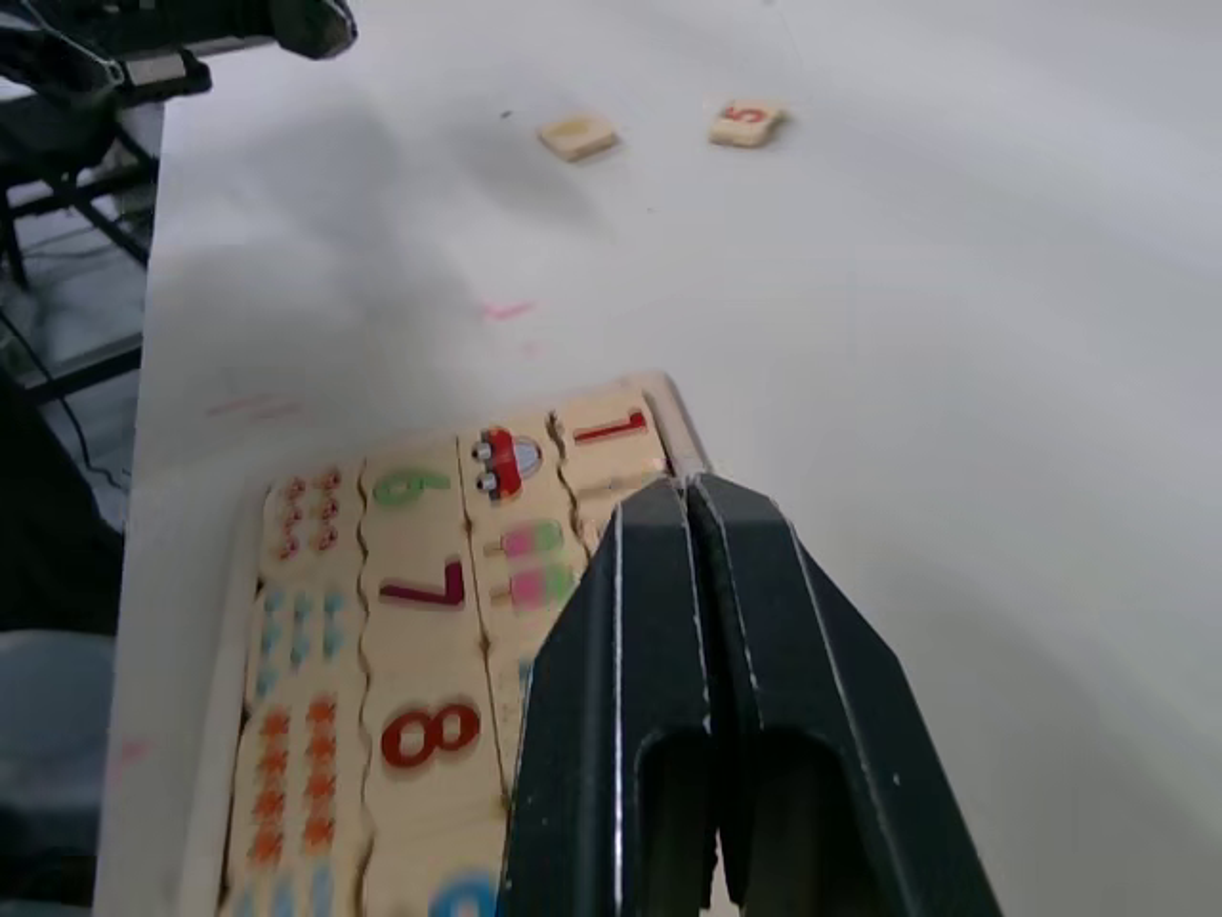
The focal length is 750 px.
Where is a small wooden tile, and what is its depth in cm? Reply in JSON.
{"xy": [575, 138], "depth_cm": 34.5}
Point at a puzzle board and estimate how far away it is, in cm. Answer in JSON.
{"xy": [422, 562], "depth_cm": 18.9}
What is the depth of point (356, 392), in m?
0.25
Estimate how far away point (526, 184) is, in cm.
33.2
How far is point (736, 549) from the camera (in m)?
0.07
